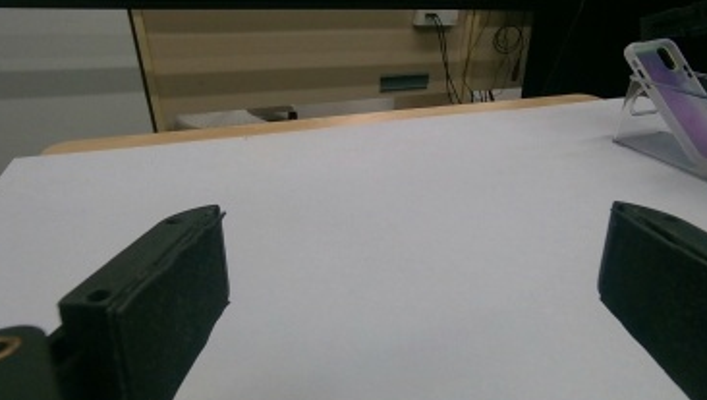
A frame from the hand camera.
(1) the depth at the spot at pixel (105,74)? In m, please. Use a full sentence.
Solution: The distance between the lens and the spot at pixel (105,74) is 1.270 meters.
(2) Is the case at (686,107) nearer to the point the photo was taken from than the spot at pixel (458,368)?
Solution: No.
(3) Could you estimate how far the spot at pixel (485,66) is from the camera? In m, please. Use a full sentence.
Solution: Looking through the camera, the spot at pixel (485,66) is about 1.734 meters away.
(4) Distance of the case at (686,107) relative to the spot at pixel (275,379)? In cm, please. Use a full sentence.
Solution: The straight-line distance between the spot at pixel (275,379) and the case at (686,107) is 43.7 centimeters.
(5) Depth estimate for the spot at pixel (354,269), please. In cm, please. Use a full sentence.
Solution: The spot at pixel (354,269) appears at a camera distance of 25.6 centimeters.
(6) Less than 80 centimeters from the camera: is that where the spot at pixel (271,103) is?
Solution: No.
